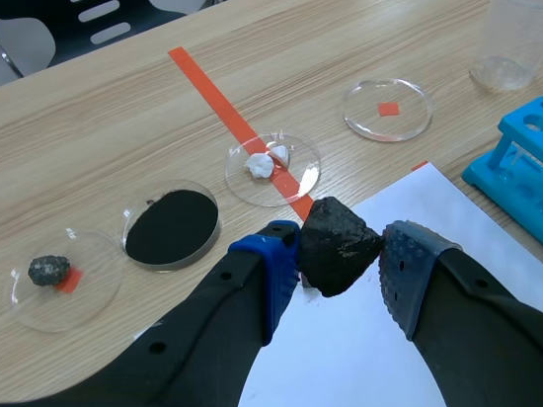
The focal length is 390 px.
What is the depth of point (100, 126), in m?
0.416
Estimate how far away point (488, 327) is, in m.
0.089
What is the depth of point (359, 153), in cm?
38.1
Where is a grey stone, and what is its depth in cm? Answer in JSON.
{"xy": [49, 270], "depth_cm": 30.2}
